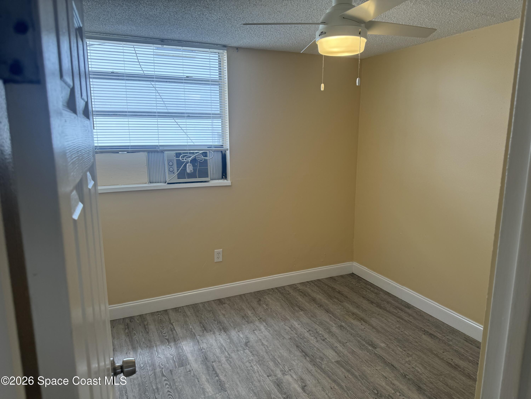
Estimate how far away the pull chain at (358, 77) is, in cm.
199.3
